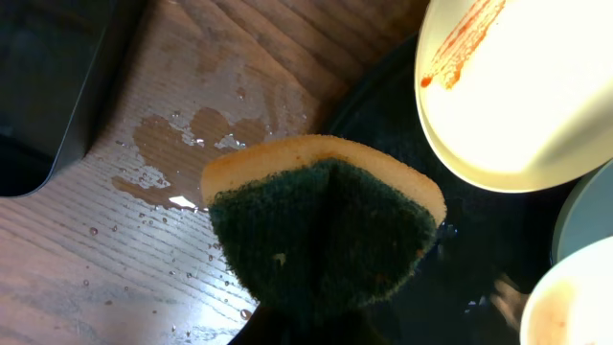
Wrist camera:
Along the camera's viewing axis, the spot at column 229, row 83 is 203 millimeters out.
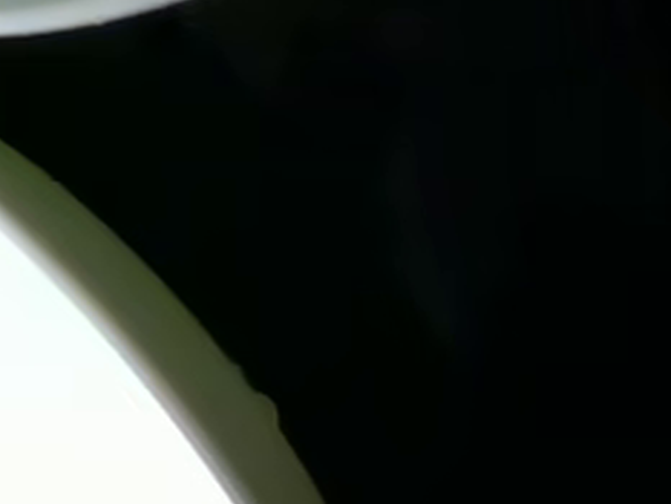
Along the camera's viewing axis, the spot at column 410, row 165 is 85 millimeters out.
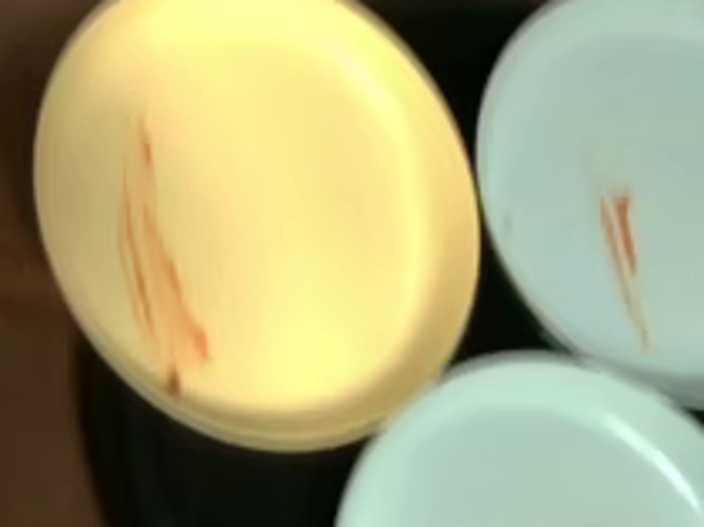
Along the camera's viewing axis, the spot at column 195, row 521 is 386 millimeters out.
